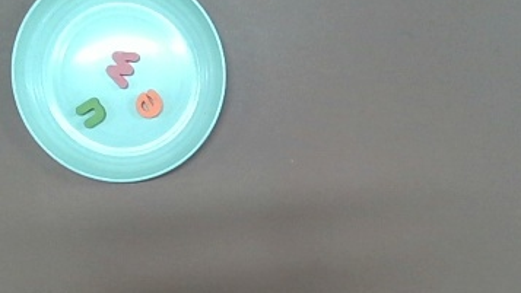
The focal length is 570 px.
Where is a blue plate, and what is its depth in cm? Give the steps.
Position in the image: (117, 53)
Opposite edges: (12, 73), (225, 73)
Size in the image = 225 − 12 = 213 px
True size ≈ 19.9 cm
Depth = focal length × true size / size in the image = 570 × 19.9 / 213 = 53.3 cm
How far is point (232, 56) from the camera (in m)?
0.55
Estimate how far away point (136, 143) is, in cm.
55.6
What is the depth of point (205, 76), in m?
0.54
